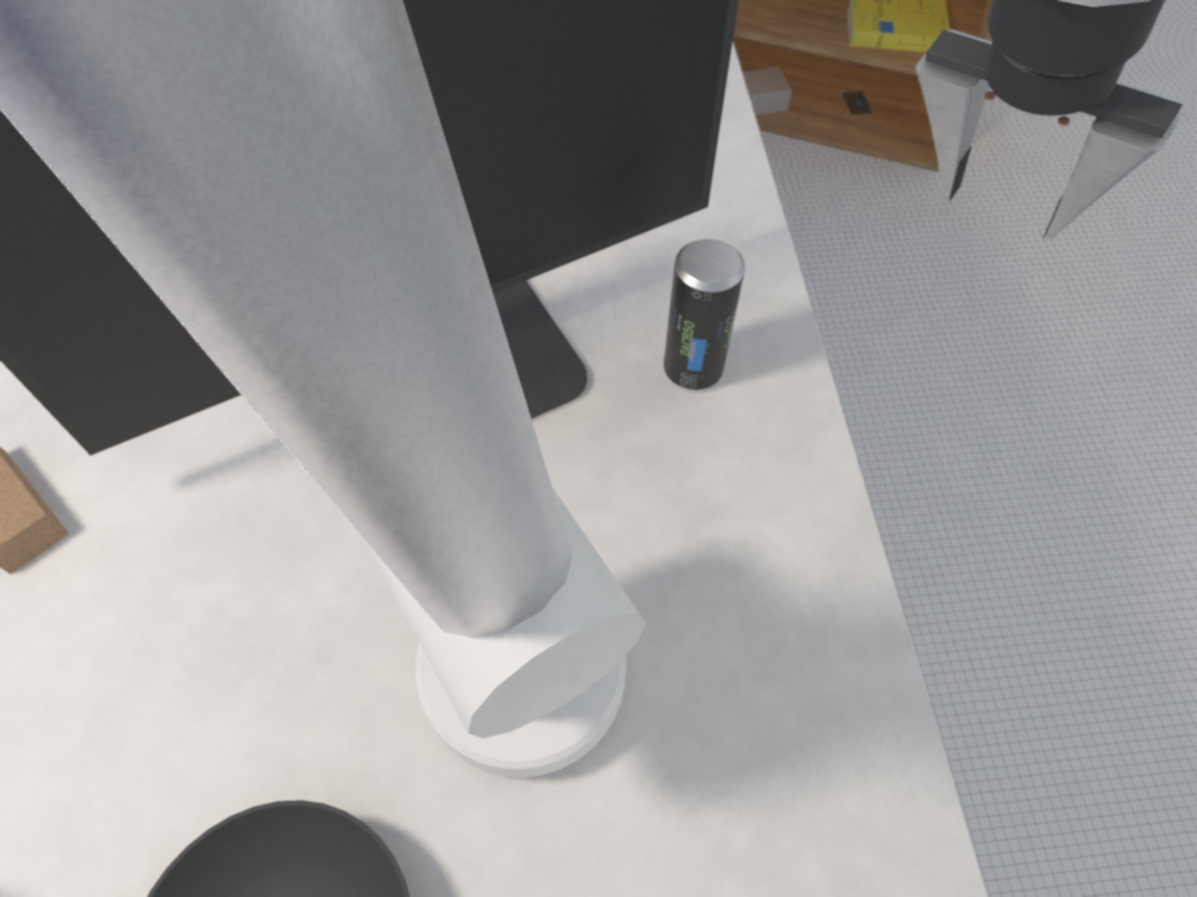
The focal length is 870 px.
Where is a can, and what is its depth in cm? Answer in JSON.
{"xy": [702, 312], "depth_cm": 66.2}
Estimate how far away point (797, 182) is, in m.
2.02
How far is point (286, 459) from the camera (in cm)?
71.4
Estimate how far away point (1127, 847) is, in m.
1.28
